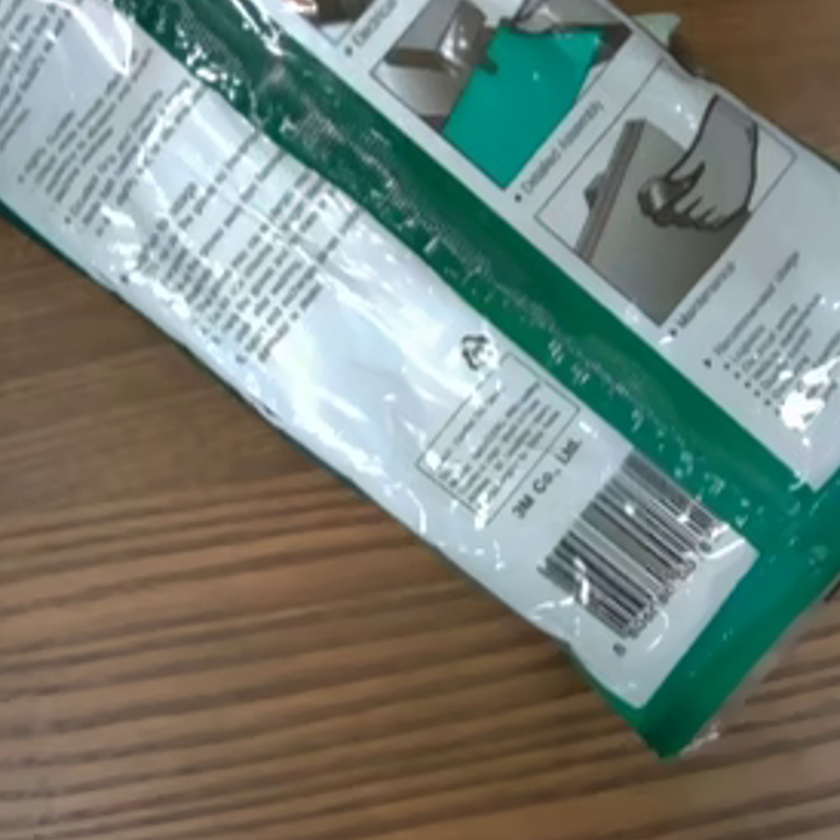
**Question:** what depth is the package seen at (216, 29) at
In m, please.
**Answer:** about 0.214 m

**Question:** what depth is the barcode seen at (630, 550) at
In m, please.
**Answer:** about 0.232 m

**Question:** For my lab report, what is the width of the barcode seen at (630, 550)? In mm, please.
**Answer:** about 35 mm

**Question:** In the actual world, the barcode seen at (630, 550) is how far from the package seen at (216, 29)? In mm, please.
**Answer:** about 149 mm

